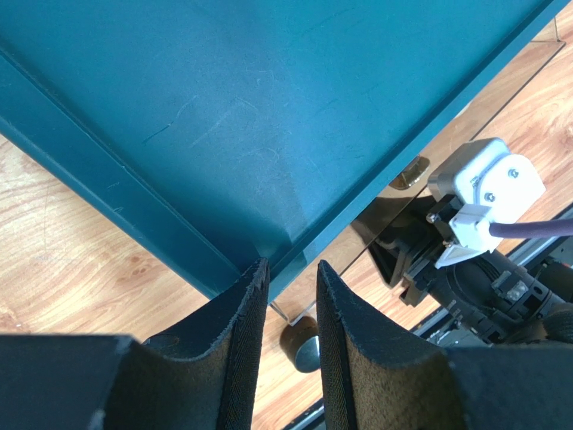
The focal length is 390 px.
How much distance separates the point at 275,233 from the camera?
14.4cm

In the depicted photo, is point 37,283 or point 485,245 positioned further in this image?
point 37,283

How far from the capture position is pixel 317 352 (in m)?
0.375

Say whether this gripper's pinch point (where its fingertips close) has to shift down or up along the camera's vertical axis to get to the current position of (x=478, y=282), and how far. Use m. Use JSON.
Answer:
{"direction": "down", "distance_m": 0.024}

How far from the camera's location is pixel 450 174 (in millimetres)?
208

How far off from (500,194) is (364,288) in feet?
0.782

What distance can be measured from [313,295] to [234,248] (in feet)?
0.871

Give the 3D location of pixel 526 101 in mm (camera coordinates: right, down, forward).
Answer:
(277, -131, 441)

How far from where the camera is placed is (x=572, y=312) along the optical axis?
0.232 meters

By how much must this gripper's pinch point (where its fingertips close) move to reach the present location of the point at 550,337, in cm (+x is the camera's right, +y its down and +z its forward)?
(15.4, 5.1, 7.4)

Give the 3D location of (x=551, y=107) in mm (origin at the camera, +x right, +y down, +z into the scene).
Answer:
(324, -132, 467)

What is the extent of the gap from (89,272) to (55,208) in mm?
53

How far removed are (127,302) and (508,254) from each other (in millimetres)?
503

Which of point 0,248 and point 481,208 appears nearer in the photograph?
point 481,208

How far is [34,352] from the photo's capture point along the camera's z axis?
0.032 meters

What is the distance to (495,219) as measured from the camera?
0.204m

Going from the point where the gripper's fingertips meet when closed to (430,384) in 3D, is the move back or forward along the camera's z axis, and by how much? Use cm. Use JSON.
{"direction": "back", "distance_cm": 11.5}

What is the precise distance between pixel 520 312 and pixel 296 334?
19.8 cm

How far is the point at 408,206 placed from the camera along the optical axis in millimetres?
310

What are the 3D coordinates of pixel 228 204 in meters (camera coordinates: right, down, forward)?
(-0.020, -0.004, 0.132)

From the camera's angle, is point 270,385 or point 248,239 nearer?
point 248,239

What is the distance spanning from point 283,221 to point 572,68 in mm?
503

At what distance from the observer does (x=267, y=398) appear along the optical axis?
0.412m

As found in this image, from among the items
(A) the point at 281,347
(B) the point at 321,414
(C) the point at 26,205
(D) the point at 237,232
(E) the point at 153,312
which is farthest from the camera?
(B) the point at 321,414

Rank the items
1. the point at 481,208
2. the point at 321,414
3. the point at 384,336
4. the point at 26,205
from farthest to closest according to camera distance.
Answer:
1. the point at 321,414
2. the point at 26,205
3. the point at 481,208
4. the point at 384,336

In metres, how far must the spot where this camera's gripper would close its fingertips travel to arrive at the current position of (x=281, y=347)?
0.264

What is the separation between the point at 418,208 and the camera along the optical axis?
297mm
